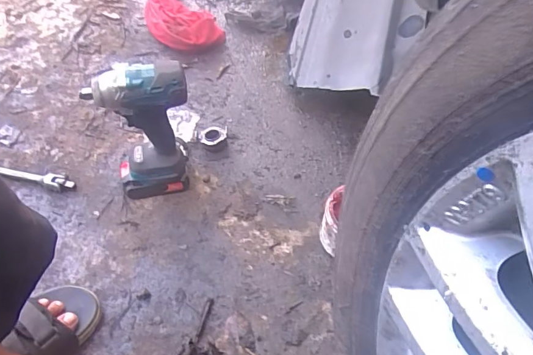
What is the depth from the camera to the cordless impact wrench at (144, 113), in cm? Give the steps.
Edges: (136, 63), (135, 199)
Physical span parallel to the image plane ≈ 21.5 cm
Span in the image = √((136 − 135)² + (199 − 63)²) = 136 px
Focal length ≈ 430 px
Distance = focal length × physical span / span in the image = 430 × 21.5 / 136 = 68.0 cm
